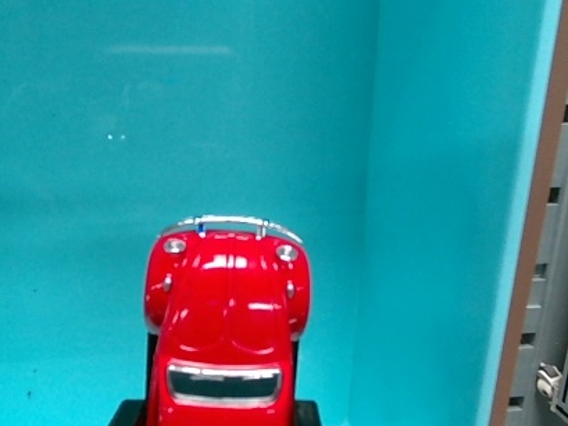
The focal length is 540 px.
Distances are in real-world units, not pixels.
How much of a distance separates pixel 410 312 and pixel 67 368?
0.16 meters

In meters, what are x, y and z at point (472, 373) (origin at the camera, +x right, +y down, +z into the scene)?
(0.063, 0.054, 0.179)

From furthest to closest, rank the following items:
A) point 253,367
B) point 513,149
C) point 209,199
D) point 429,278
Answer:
point 209,199 → point 429,278 → point 513,149 → point 253,367

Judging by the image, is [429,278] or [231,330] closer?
[231,330]

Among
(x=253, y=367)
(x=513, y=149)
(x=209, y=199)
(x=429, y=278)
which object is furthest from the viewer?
(x=209, y=199)

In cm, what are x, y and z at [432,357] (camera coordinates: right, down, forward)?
(5.5, 5.4, 20.1)

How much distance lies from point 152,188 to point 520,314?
0.485 feet

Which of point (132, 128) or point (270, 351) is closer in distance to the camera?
point (270, 351)

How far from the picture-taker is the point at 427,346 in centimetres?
20.4

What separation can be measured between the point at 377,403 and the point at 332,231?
8.3 cm

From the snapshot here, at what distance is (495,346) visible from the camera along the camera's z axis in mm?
169

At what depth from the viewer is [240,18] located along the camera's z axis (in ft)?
0.70

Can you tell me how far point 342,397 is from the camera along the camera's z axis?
0.28 meters

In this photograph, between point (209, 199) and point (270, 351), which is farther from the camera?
point (209, 199)

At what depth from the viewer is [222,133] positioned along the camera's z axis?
22.6cm

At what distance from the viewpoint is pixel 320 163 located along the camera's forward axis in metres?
0.24

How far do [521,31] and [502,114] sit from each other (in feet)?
0.07

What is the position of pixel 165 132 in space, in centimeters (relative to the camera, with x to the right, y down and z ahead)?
(-4.9, -3.3, 22.1)

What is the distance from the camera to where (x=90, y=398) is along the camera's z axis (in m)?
0.25

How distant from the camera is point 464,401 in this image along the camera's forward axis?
7.23 inches

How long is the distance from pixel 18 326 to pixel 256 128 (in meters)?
0.14

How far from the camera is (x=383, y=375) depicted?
0.24 metres

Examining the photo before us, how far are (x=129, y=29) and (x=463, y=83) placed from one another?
0.12 metres
